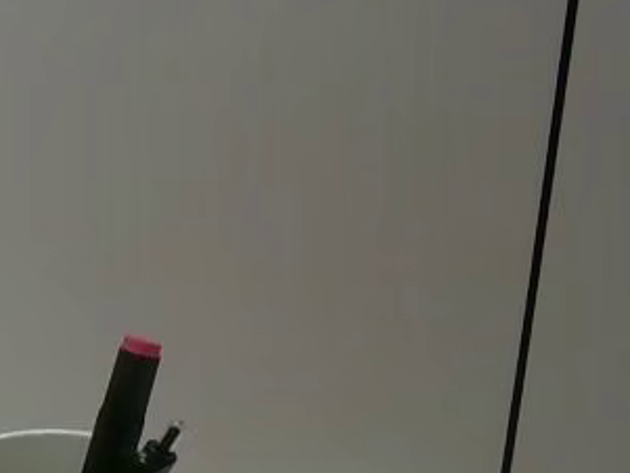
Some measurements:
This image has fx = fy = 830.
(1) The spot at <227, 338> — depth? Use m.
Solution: Seen from the camera, the spot at <227, 338> lies at a depth of 0.403 meters.
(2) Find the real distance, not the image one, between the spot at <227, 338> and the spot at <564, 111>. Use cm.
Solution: The real-world distance between the spot at <227, 338> and the spot at <564, 111> is approximately 18.2 centimeters.
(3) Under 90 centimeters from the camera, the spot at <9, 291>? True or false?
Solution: true
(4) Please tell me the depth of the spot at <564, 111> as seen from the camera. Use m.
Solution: The distance between the lens and the spot at <564, 111> is 0.354 meters.
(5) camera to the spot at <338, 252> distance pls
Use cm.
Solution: In this image, the depth of the spot at <338, 252> is roughly 38.3 centimeters.
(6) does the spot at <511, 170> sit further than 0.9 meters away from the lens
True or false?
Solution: false
